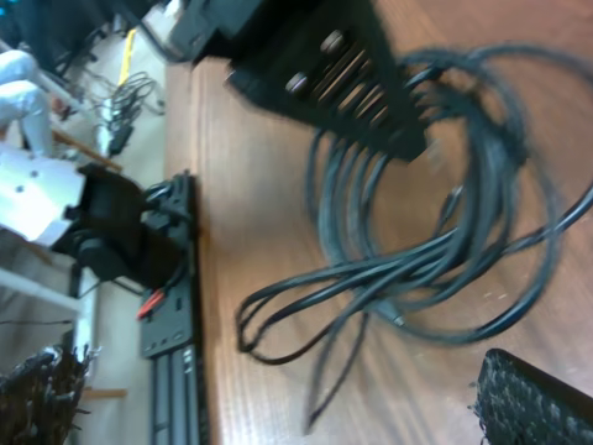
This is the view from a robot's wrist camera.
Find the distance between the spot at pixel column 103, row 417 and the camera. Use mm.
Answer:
1444 mm
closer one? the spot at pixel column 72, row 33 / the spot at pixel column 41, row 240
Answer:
The spot at pixel column 41, row 240
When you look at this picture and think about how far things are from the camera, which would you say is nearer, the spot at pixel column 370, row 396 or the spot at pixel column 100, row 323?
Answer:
The spot at pixel column 370, row 396
